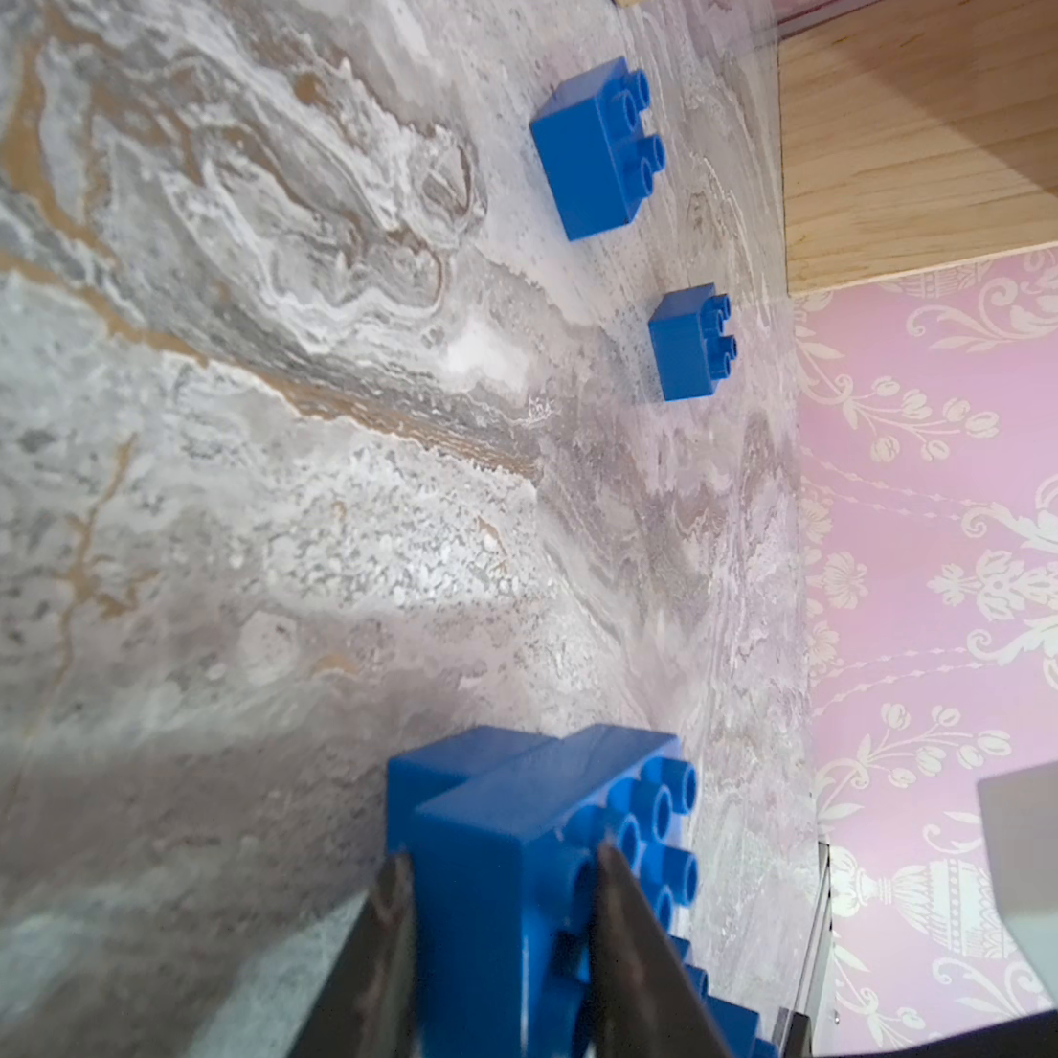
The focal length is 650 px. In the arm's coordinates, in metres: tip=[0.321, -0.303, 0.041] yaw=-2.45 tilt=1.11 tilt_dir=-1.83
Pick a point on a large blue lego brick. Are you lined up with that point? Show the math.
Large blue lego brick: at (604, 159)
Going straight down, the gripper lands at: (359, 837)
Offset right in the image ≈ 0.068 m
Offset up in the image ≈ 0.143 m
Image right, in the arm's axes = (cos(yaw), sin(yaw)) = (cos(-2.45), sin(-2.45)) = (-0.770, -0.638)
Image up, in the arm's axes = (-sin(yaw), cos(yaw)) = (0.638, -0.770)
Move = offset right · image right + offset up · image up = 0.068 · (-0.770, -0.638) + 0.143 · (0.638, -0.770) = (0.039, -0.153) m
New position = tip + move = (0.321, -0.303) + (0.039, -0.153) = (0.360, -0.456) m
Distance to move = √(0.039² + (-0.153)²) = 0.158 m
Lined up (within 0.02 m)? 0.158 ≥ 0.02, so no
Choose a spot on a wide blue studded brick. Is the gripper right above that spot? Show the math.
Wide blue studded brick: at (694, 350)
Going straight down, the gripper lands at: (359, 837)
Offset right in the image ≈ 0.156 m
Offset up in the image ≈ 0.120 m
Image right, in the arm's axes = (cos(yaw), sin(yaw)) = (cos(-2.45), sin(-2.45)) = (-0.770, -0.638)
Image up, in the arm's axes = (-sin(yaw), cos(yaw)) = (0.638, -0.770)
Move = offset right · image right + offset up · image up = 0.156 · (-0.770, -0.638) + 0.120 · (0.638, -0.770) = (-0.044, -0.192) m
New position = tip + move = (0.321, -0.303) + (-0.044, -0.192) = (0.277, -0.495) m
Distance to move = √((-0.044)² + (-0.192)²) = 0.197 m
Lined up (within 0.02 m)? 0.197 ≥ 0.02, so no
